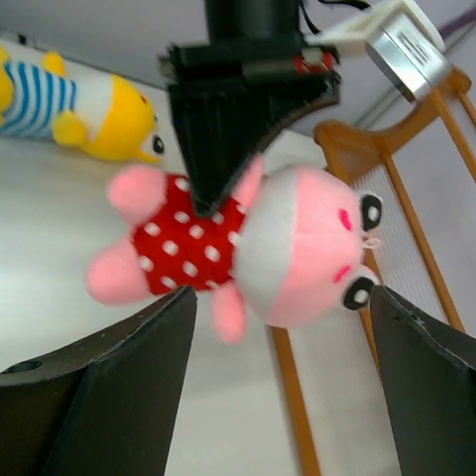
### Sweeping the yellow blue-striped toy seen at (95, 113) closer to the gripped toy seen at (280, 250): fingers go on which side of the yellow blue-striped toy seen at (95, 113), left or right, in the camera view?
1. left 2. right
1.

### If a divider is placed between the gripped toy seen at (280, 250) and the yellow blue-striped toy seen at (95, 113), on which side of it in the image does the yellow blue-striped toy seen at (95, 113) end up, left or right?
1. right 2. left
2.

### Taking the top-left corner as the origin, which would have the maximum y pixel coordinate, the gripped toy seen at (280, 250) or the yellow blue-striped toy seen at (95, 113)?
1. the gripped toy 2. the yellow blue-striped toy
1.

